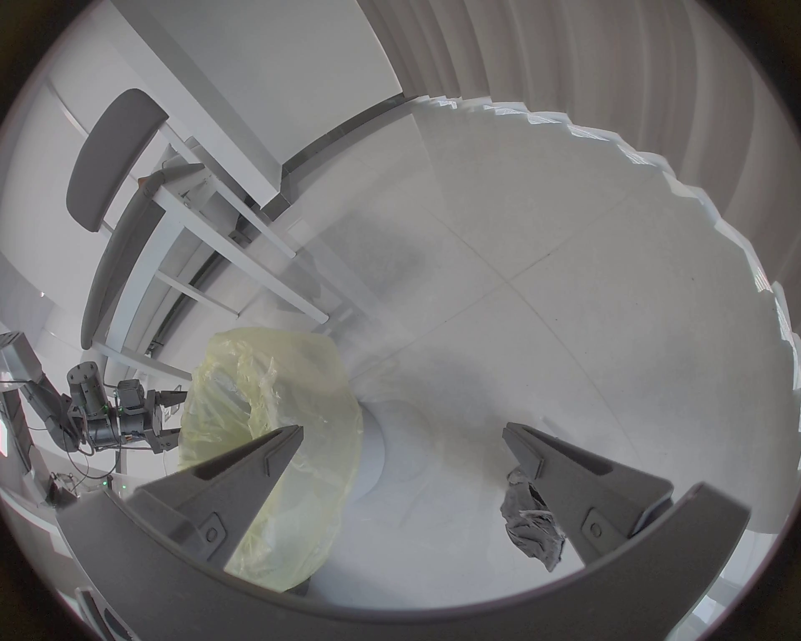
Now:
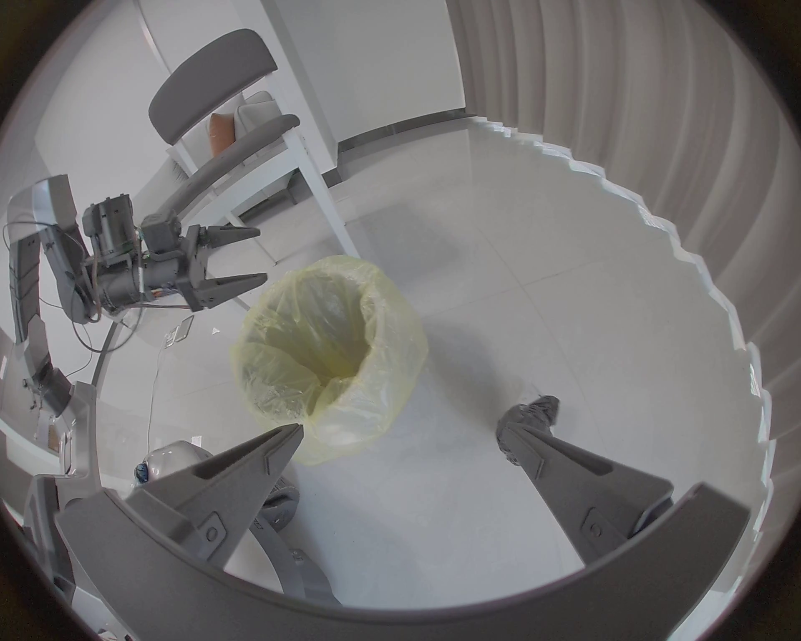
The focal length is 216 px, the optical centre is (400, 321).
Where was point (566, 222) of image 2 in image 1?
[544, 184]
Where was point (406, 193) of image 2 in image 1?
[355, 200]
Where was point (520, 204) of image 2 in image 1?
[484, 177]
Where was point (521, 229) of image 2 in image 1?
[492, 207]
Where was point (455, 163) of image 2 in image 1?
[403, 151]
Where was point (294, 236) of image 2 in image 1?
[252, 279]
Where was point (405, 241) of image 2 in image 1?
[359, 258]
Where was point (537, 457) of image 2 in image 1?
on the gripper
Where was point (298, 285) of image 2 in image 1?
[212, 377]
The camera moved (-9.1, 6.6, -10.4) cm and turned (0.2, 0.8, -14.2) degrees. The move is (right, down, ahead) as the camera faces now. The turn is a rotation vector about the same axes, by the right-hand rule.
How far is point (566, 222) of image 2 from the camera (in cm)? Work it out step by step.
Match in image 1: (544, 184)
Lens distortion: too large to triangulate
Depth: about 55.5 cm
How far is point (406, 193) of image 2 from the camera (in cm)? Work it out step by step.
Match in image 1: (355, 200)
Lens distortion: too large to triangulate
Depth: about 84.1 cm
